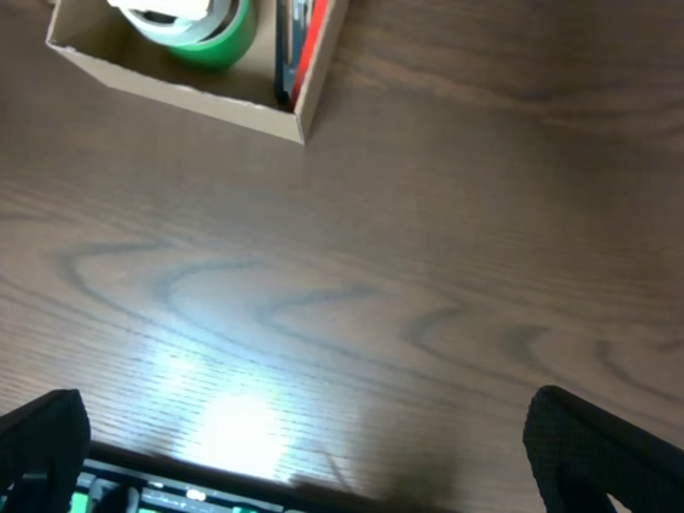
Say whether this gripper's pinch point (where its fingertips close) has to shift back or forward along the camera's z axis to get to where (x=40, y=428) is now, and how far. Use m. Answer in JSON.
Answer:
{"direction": "back", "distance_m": 0.018}

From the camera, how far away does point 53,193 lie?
40.9 cm

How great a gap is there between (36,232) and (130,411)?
7.48 inches

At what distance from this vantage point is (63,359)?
0.416m

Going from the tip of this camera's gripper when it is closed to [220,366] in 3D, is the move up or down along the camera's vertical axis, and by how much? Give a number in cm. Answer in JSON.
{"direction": "down", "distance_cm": 6.8}

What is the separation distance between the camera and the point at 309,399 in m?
0.427

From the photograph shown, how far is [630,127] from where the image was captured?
42.9 centimetres

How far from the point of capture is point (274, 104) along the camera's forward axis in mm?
415

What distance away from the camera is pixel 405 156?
422mm

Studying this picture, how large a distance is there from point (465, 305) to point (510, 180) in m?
0.120

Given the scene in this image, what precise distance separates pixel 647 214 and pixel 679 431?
19.8cm

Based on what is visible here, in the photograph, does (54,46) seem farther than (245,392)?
No

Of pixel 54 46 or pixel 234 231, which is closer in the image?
pixel 54 46

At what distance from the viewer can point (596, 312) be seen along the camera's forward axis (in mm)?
434

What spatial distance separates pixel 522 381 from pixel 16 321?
475mm

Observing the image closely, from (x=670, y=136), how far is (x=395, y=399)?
1.112ft

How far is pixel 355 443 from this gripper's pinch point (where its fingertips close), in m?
0.364

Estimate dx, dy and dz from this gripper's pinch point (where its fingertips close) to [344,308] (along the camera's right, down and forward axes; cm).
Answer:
(0.9, 1.3, 33.0)

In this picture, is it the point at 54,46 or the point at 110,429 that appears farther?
the point at 110,429

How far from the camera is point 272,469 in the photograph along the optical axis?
42.8cm

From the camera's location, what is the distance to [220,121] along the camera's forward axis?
1.357ft

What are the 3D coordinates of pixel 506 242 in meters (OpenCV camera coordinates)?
(0.147, -0.012, 0.428)

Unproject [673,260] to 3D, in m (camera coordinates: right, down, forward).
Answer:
(0.294, 0.003, 0.435)

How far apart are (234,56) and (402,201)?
0.197m

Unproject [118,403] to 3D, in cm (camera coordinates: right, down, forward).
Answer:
(-21.1, 14.0, 42.0)
